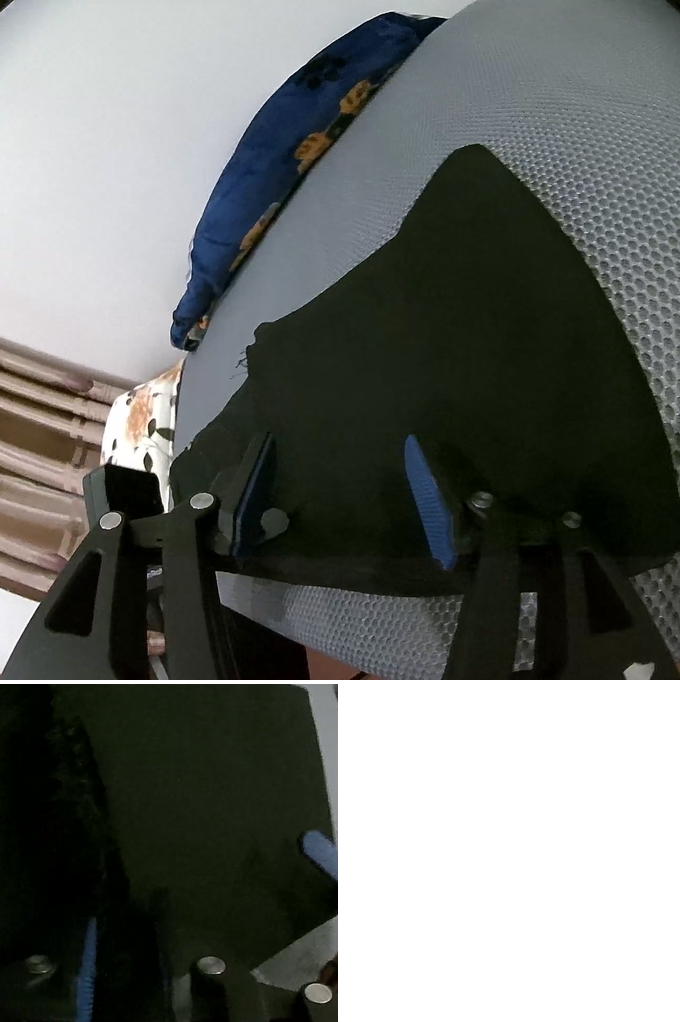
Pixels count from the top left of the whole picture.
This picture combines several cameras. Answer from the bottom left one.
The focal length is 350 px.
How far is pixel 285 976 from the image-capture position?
0.795 feet

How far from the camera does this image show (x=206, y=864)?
0.165 m

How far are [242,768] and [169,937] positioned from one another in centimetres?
14.0

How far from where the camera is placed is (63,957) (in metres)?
0.077

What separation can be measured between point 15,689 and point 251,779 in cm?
14.6

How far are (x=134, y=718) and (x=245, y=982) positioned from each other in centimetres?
11.6

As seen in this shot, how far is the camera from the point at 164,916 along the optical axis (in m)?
0.101

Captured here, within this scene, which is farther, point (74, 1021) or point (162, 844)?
point (162, 844)

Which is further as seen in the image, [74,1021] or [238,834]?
[238,834]

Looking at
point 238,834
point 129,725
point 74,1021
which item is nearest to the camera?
point 74,1021

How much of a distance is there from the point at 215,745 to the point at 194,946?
0.428 feet

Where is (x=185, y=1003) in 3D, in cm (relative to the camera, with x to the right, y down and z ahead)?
(0.4, 3.2, 7.2)

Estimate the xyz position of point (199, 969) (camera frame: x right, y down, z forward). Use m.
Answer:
(0.007, 0.027, 0.078)

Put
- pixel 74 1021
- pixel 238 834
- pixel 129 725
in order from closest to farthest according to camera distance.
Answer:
pixel 74 1021, pixel 129 725, pixel 238 834

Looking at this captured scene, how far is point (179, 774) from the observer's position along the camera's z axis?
0.162m

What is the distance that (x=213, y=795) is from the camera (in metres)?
0.179

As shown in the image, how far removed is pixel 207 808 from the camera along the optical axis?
0.173 metres

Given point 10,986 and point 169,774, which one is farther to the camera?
point 169,774

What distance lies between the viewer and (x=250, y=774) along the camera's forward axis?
208 mm

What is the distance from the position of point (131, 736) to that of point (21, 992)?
110 millimetres

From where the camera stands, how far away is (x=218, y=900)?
16.9 centimetres

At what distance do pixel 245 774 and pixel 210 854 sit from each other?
64 mm

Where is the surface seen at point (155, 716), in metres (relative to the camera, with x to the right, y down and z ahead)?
(-0.005, -0.063, 0.156)
